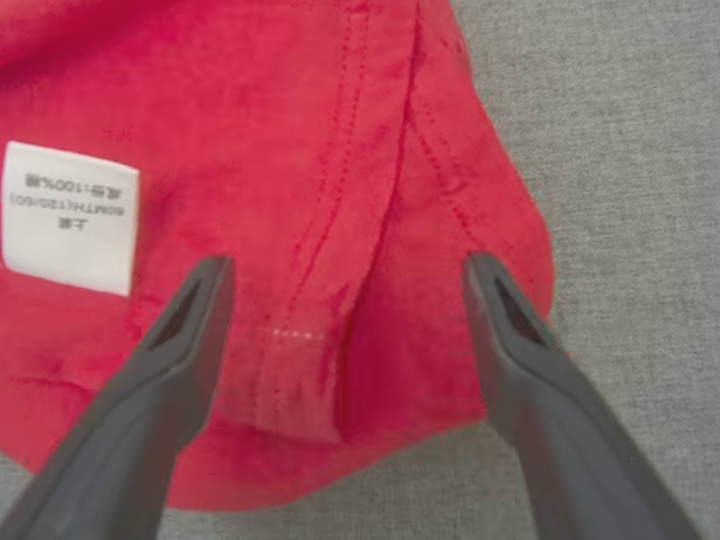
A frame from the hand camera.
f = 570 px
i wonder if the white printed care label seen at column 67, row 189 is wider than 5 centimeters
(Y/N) N
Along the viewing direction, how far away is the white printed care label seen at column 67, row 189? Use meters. 0.131
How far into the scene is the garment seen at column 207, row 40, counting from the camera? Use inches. 6.1
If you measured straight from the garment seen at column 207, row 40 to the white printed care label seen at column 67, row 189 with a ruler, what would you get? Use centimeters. 5.6
